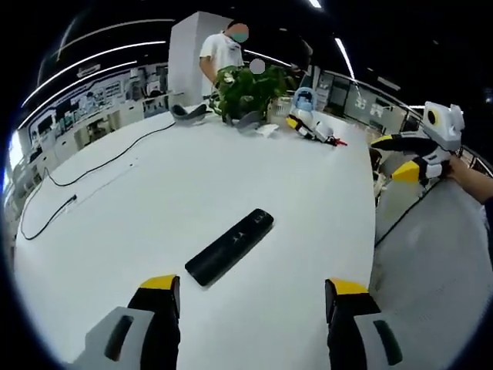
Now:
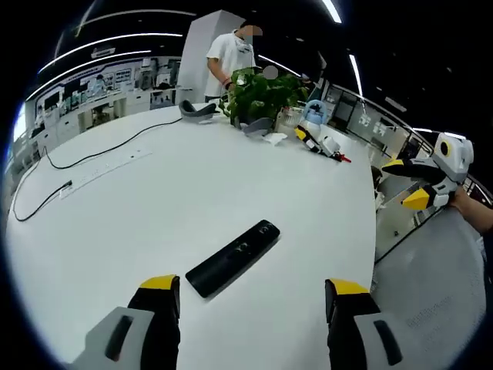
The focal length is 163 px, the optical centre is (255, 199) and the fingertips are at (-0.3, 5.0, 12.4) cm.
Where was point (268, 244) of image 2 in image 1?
[263, 231]
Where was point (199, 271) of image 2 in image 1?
[197, 261]
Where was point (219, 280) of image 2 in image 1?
[217, 268]
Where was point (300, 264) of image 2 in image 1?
[296, 249]
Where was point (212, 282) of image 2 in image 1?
[211, 270]
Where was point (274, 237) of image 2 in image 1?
[268, 224]
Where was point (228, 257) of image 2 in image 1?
[224, 245]
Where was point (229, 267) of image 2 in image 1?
[226, 255]
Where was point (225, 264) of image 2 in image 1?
[222, 253]
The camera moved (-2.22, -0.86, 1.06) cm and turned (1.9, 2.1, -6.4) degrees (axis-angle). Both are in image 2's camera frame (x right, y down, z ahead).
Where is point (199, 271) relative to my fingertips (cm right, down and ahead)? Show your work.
In image 1: (197, 261)
Lens distortion: significant, but it mostly cancels in the depth
Without the rotation = (197, 261) rotated by (-1.9, -2.1, 6.4) degrees = (182, 261)
Disparity in x = 182 - 199 = -17 px
Pixels from centre = 182 - 255 = -73 px
Depth = (focal length * move right - pixels from centre * move ahead) / disparity = (163 * (-2.22) - (-73) * 1.06) / (-17) = (-361.86 - (-77.38)) / (-17) = -284.48 / (-17) = 16.7 cm
Right of the camera ≈ -6.6 cm
Down from the camera ≈ 8.3 cm
From the fingertips = (right, down, depth) - fingertips = (-6.6, 8.3, 16.7) - (-0.3, 5.0, 12.4) = (-6.3, 3.3, 4.3) cm
Between the fingers? no
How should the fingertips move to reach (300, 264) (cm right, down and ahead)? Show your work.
In image 1: (296, 249)
Lens distortion: too large to triangulate
Depth ≈ 22.2 cm
Right of the camera ≈ 6.5 cm
Down from the camera ≈ 9.5 cm
From the fingertips = (right, down, depth) - fingertips = (6.5, 9.5, 22.2) - (-0.3, 5.0, 12.4) = (6.8, 4.5, 9.8) cm
Between the fingers? no
